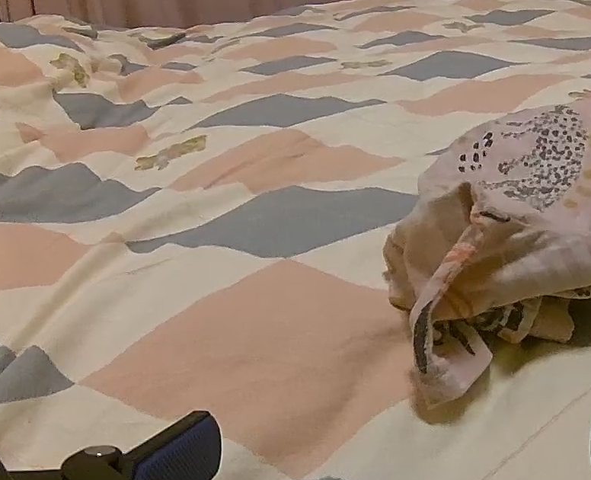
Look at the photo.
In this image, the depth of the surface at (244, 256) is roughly 34.6 centimeters.
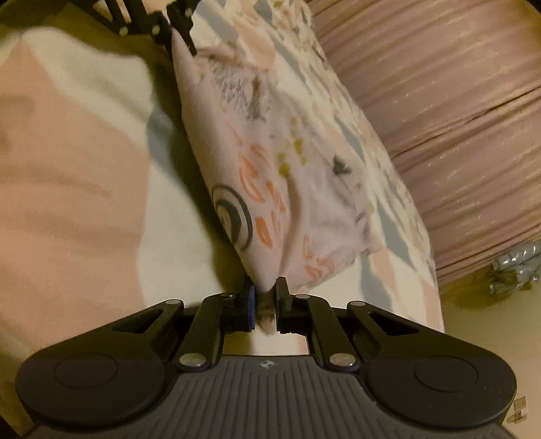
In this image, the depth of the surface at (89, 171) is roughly 8.9 centimeters.
